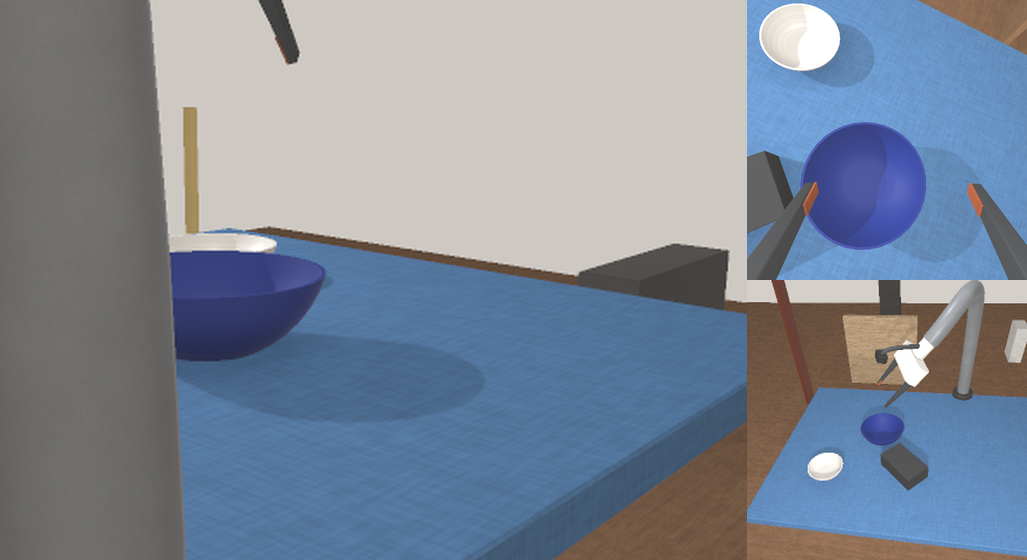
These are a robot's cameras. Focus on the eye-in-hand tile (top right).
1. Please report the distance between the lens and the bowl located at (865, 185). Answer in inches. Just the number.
12.7
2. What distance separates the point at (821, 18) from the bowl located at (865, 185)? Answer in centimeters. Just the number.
28.6
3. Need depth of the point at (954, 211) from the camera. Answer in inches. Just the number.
13.3
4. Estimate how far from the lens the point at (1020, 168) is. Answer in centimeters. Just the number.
37.2
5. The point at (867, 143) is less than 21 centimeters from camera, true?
No.
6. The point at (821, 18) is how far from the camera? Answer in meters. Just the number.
0.356
